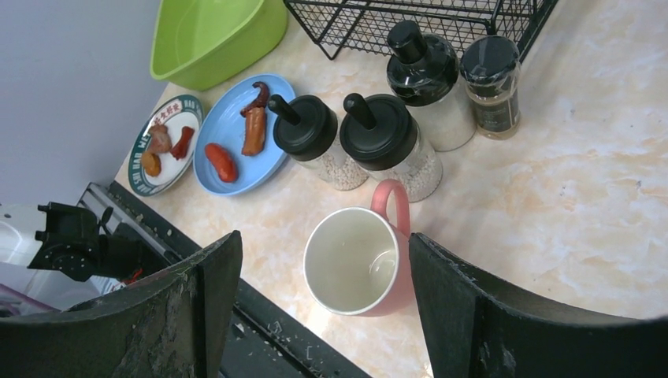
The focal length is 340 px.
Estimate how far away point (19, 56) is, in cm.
60.0
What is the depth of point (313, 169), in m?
0.355
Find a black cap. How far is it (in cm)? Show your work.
Location: (379, 126)
Edges: (340, 131), (417, 133)
Span in the image = √((417 - 340)² + (133 - 131)²) = 77 px
Physical span ≈ 6.5 cm
Distance = focal length · physical span / span in the image = 340 · 6.5 / 77 = 28.7 cm
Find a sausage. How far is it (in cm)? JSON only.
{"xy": [219, 157], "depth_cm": 50.2}
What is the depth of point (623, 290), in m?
0.251
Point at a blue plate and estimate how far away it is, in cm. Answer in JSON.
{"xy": [224, 126], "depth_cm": 55.4}
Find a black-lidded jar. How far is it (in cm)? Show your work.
Location: (490, 58)
Edges: (467, 87), (517, 87)
Span in the image = 517 - 467 = 50 px
Physical span ≈ 3.9 cm
Distance = focal length · physical span / span in the image = 340 · 3.9 / 50 = 26.5 cm
